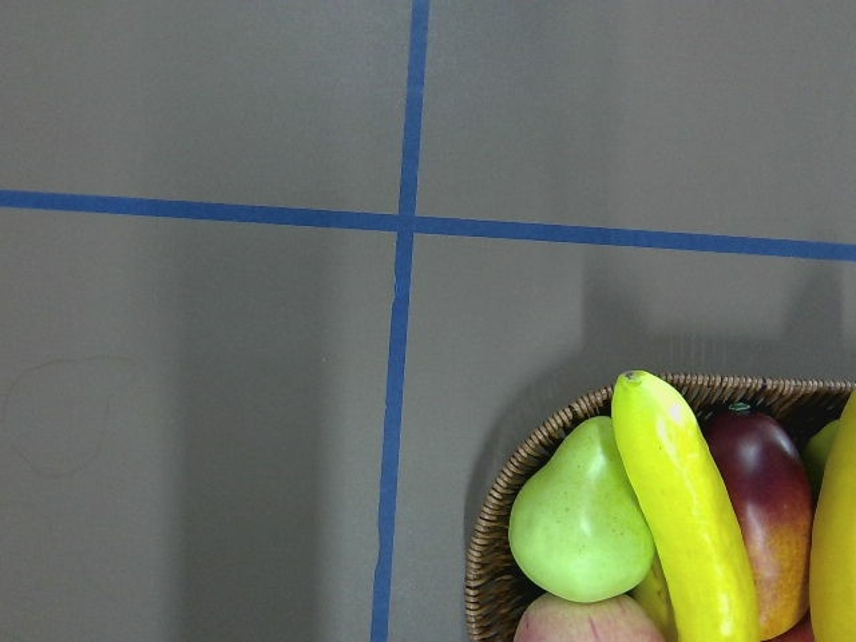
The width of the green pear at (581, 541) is 6.6 cm.
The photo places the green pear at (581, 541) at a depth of 29.8 cm.
